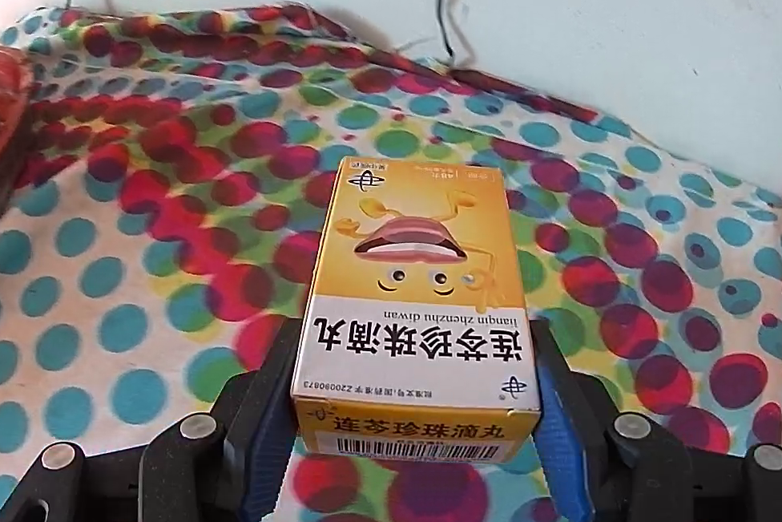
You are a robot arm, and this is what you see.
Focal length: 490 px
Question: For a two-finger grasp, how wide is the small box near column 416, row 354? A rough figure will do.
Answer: 2 inches

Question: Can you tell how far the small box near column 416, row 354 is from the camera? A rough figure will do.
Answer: 4 inches

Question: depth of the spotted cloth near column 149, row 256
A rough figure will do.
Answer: 8 inches

